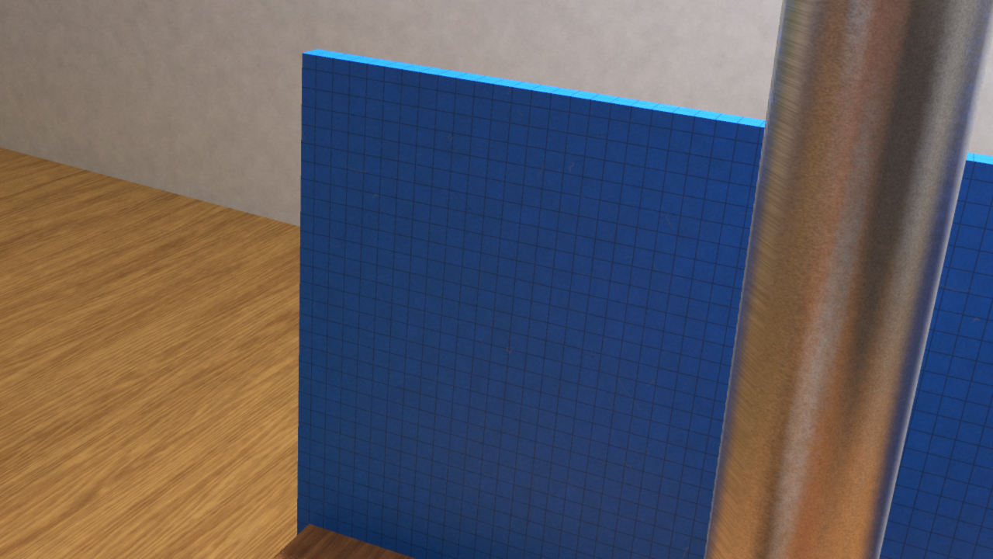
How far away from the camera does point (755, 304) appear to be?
17.10 inches

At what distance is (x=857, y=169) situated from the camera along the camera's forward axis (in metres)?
0.388

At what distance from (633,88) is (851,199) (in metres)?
2.788

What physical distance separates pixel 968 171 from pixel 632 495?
0.308 m

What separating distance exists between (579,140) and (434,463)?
0.276 m

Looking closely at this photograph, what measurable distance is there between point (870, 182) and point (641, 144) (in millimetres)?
293

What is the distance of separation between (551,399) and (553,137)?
0.185 m

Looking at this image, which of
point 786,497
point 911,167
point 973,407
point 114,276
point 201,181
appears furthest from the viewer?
point 201,181

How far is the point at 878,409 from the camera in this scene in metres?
0.425

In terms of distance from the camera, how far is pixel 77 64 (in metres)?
4.120

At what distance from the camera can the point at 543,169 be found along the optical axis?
2.308ft

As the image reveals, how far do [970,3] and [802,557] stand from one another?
8.96 inches

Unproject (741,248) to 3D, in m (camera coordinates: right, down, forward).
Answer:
(0.151, -0.019, 0.669)

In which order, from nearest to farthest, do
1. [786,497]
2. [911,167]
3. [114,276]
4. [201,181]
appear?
[911,167], [786,497], [114,276], [201,181]

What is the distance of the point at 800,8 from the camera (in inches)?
15.27

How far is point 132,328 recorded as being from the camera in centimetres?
297.0

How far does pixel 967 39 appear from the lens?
372 millimetres

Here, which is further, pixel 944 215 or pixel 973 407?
pixel 973 407

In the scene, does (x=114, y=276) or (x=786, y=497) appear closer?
(x=786, y=497)

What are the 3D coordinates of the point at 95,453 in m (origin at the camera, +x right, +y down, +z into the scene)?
(-0.875, 0.380, 2.373)

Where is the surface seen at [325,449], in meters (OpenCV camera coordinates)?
(-0.134, 0.132, 0.850)

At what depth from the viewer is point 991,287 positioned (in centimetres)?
61.9

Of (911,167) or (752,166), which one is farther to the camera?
(752,166)
